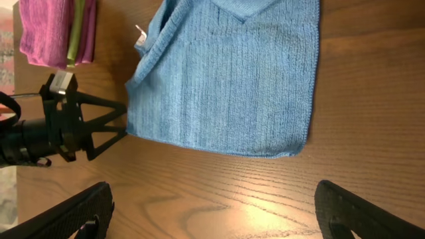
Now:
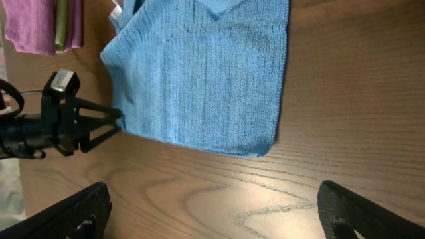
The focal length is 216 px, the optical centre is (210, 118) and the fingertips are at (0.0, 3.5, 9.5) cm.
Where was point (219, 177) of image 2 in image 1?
[220, 198]
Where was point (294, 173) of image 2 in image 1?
[295, 198]
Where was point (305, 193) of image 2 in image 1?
[305, 219]
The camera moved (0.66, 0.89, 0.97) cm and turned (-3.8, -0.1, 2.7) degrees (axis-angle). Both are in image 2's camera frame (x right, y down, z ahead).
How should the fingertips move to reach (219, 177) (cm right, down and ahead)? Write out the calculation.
In image 1: (220, 198)
Lens distortion: small
Corrected for the turn = (220, 198) rotated by (3.8, 0.1, -2.7) degrees = (223, 182)
Disparity in y = 182 − 177 = 5 px, too small to triangulate
Depth by eye ≈ 28.8 cm
Right of the camera = (x − centre x) × depth ÷ focal length = (219 − 210) × 28.8 ÷ 216 = 1.2 cm
Down from the camera = (y − centre y) × depth ÷ focal length = (177 − 118) × 28.8 ÷ 216 = 7.9 cm
Offset = (right, down, depth) − fingertips = (1.2, 7.9, 28.8) − (0.0, 3.5, 9.5) = (1.2, 4.4, 19.3) cm
Between the fingers? no
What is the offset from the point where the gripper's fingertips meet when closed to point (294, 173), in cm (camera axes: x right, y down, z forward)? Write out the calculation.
In image 1: (295, 198)
Lens distortion: small
Corrected for the turn = (295, 198) rotated by (3.8, 0.1, -2.7) degrees = (297, 178)
Disparity in y = 178 − 173 = 5 px, too small to triangulate
Depth by eye ≈ 23.2 cm
Right of the camera = (x − centre x) × depth ÷ focal length = (294 − 210) × 23.2 ÷ 216 = 9.0 cm
Down from the camera = (y − centre y) × depth ÷ focal length = (173 − 118) × 23.2 ÷ 216 = 5.9 cm
Offset = (right, down, depth) − fingertips = (9.0, 5.9, 23.2) − (0.0, 3.5, 9.5) = (9.0, 2.4, 13.7) cm
Between the fingers? no
